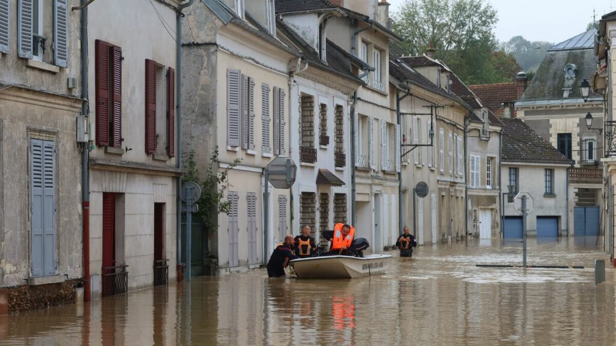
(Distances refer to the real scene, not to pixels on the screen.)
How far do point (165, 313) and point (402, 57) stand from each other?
4099 cm

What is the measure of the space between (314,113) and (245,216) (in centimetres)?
716

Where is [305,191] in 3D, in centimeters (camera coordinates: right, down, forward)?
(-6, 58, 3541)

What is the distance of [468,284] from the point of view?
24703 mm

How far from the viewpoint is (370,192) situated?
4259 centimetres

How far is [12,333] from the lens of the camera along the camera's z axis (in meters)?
14.4

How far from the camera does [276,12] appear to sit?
1481 inches

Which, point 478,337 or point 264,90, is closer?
point 478,337

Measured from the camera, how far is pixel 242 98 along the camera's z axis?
1136 inches

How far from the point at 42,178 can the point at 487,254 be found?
2632 cm

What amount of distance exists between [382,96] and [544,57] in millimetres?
38406

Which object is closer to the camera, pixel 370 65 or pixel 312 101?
pixel 312 101

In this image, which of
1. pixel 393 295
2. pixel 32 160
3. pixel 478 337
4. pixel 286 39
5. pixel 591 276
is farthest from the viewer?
pixel 286 39

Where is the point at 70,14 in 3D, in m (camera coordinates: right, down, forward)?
(-3.96, -2.65, 19.22)

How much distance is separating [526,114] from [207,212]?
176 feet

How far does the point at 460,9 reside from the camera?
7675 centimetres

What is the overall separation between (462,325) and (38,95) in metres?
7.49

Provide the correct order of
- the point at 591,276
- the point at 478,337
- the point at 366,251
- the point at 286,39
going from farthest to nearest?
the point at 366,251 > the point at 286,39 > the point at 591,276 > the point at 478,337

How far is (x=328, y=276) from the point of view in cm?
2600

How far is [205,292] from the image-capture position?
21.9 metres

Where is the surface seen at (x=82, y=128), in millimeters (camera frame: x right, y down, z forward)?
(-3775, -741, 19312)

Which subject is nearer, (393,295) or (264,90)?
(393,295)

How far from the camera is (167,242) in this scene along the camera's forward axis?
24.3 meters
